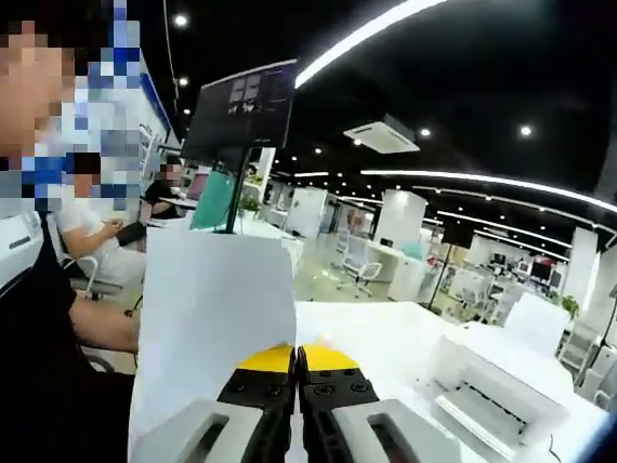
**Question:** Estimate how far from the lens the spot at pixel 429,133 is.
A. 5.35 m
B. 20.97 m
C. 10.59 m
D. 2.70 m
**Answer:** D

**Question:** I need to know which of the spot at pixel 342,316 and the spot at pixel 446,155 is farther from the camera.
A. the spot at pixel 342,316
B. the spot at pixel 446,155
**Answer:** B

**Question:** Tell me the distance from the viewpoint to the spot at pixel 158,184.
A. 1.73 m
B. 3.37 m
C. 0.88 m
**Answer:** A

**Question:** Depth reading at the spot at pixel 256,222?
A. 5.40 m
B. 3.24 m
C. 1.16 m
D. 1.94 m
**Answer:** B

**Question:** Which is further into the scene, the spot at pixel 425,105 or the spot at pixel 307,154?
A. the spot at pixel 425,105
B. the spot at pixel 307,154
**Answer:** B

